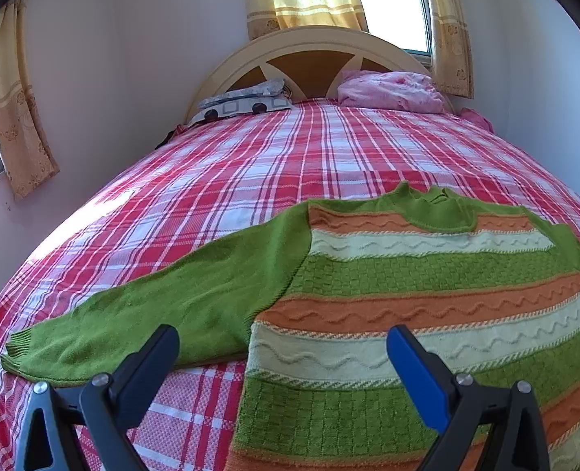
1. What's the 3D distance the point at column 282, row 101 to the point at column 201, row 166 in centimetres? Tell me briefly.
About 92.7 centimetres.
2. Now determine: the point at column 369, row 366 or the point at column 179, row 79, which is farther from the camera? Tell me briefly.
The point at column 179, row 79, by depth.
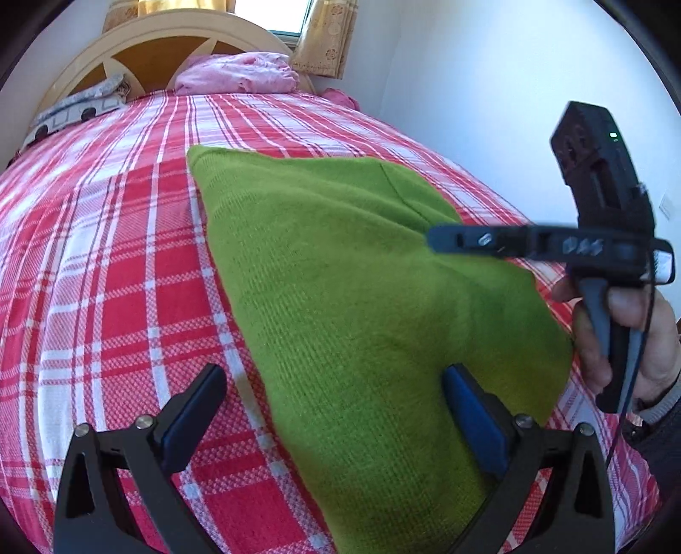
3. What's the 3D distance the point at column 448, row 82 to the point at column 405, row 404 in centimetres? Tell me briefly.
About 181.8 centimetres.
4. Now determine: the point at column 487, row 448 or the point at column 448, row 82, which is farther from the camera? Tell me briefly.
The point at column 448, row 82, by depth.
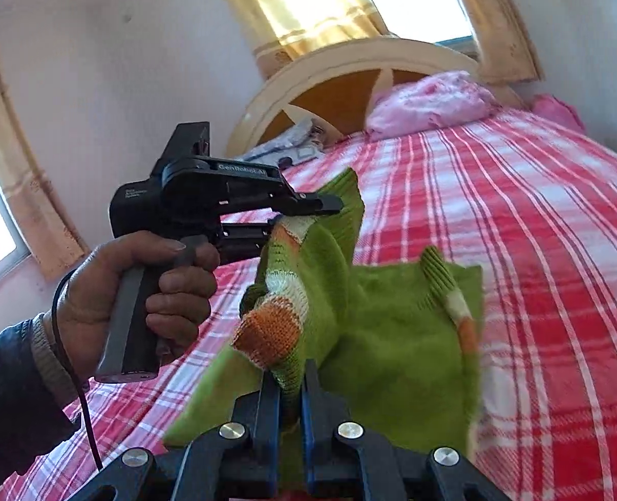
5. What's the 3D distance the point at column 44, row 209 to the point at column 500, row 471 in centimetres? Tell me briefly.
About 187.3 centimetres.
6. Now determine: the point at column 149, row 355 or the point at column 501, row 151, which is farther from the camera? Tell me briefly.
The point at column 501, row 151, by depth.
